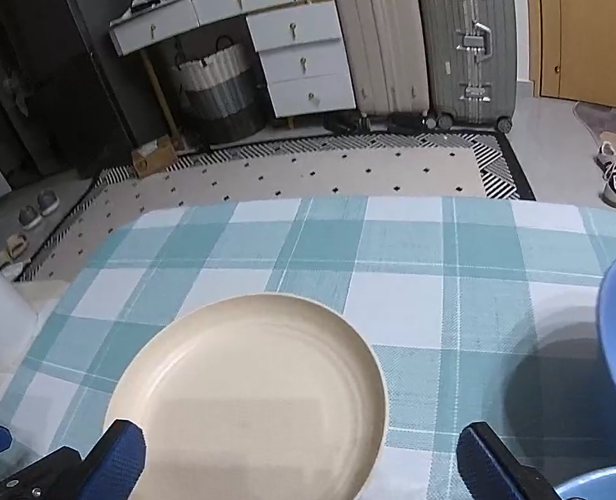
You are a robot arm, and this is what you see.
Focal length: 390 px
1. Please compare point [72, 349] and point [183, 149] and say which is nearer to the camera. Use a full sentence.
Weighing point [72, 349] against point [183, 149] for camera distance, the nearer is point [72, 349].
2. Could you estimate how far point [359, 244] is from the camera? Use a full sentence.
The camera is separated from point [359, 244] by 0.38 metres.
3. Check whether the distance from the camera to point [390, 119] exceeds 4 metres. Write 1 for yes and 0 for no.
0
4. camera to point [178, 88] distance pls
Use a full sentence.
The depth of point [178, 88] is 1.85 metres.
